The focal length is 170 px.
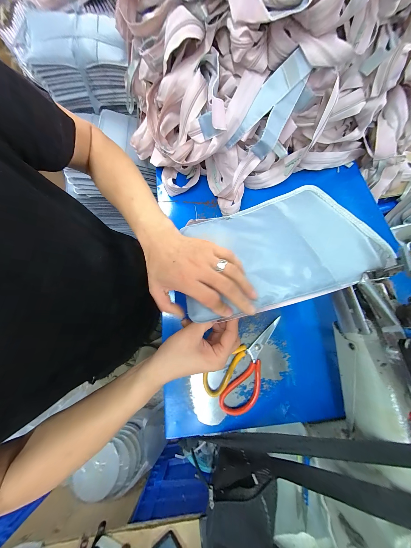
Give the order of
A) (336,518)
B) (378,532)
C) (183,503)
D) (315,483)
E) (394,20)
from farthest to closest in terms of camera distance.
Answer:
(183,503) → (394,20) → (336,518) → (315,483) → (378,532)

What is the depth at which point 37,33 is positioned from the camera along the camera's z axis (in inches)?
19.85

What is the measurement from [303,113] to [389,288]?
1.283ft

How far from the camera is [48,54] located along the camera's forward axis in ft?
1.647

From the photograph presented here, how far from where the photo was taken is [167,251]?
0.241 meters

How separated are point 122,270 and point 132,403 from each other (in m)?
0.201

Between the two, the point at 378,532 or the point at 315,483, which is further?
the point at 315,483

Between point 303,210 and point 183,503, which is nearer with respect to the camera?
point 303,210

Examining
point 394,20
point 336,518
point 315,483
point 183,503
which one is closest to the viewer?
point 315,483

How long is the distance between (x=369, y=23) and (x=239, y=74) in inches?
8.74

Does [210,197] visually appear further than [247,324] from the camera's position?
Yes

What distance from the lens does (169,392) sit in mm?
319

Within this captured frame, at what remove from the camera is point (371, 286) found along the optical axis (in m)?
0.218

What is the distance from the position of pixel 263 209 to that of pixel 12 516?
1.393 metres

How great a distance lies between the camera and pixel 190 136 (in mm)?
370

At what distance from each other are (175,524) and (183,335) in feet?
2.214

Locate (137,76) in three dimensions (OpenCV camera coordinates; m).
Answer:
(-0.157, -0.455, 0.397)

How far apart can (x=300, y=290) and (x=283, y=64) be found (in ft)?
1.249

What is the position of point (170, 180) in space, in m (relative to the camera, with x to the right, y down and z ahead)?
(-0.085, -0.228, 0.422)

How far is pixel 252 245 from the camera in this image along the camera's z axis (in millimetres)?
291

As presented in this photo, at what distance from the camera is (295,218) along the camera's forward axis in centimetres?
30.8

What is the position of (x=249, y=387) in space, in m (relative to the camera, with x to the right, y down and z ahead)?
(0.083, 0.212, 0.324)

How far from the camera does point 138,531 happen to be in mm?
488
